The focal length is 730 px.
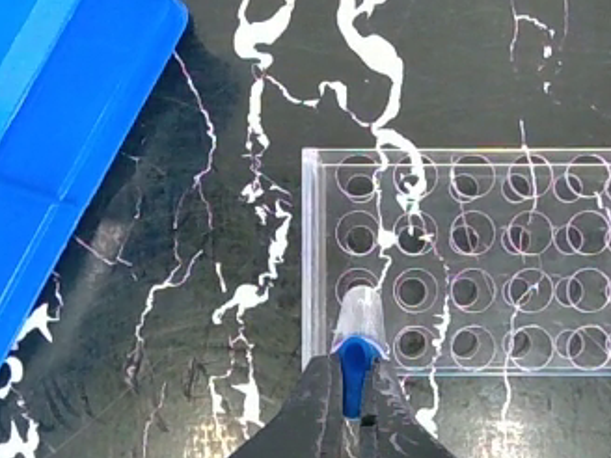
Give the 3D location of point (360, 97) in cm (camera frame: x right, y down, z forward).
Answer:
(2.1, -4.9, 27.8)

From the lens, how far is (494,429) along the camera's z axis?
0.260m

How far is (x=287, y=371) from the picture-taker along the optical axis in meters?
0.270

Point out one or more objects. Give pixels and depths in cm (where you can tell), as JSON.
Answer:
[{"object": "rack", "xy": [507, 261], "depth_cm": 24.8}, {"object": "tube", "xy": [356, 337]}]

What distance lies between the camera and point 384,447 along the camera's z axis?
0.092 metres

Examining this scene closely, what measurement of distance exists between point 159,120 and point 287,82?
0.051m

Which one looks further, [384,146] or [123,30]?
[384,146]

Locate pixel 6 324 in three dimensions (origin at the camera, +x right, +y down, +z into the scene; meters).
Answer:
(-0.108, 0.035, 0.270)

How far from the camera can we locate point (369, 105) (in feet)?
0.911

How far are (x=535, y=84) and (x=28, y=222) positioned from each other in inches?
7.42

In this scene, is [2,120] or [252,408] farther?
[252,408]

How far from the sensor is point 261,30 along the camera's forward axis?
28.5 cm

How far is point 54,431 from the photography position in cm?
27.7

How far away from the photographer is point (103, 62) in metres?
0.246

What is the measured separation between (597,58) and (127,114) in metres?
0.176

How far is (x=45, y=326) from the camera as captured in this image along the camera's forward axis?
0.923 feet

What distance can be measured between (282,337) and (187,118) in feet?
0.299

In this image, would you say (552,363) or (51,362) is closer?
(552,363)
